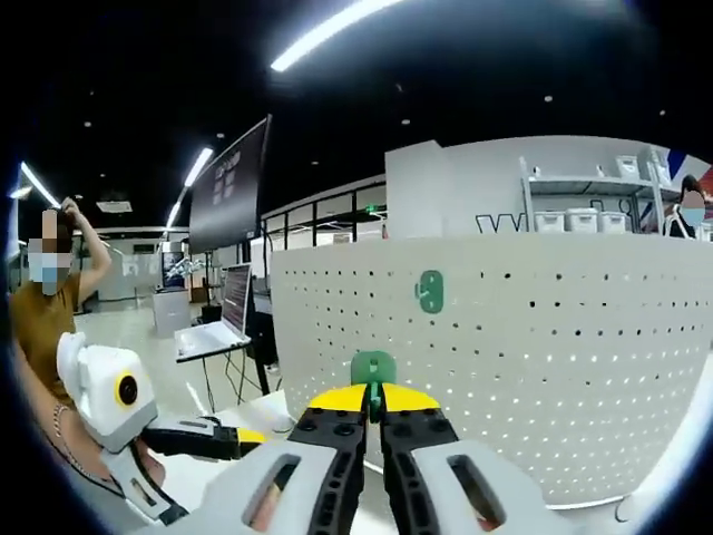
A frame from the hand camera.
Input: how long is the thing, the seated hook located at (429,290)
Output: roughly 46 millimetres
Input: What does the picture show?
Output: A wide-angle view of a gripper with yellow tips holding a green piece in front of a white pegboard, in a large room with screens, shelves and people.
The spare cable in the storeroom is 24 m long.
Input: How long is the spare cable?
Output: The spare cable is 24 m long.
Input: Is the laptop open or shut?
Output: The laptop is open.
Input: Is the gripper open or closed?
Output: The gripper is closed around a green piece.
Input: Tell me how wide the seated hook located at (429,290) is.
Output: roughly 31 millimetres
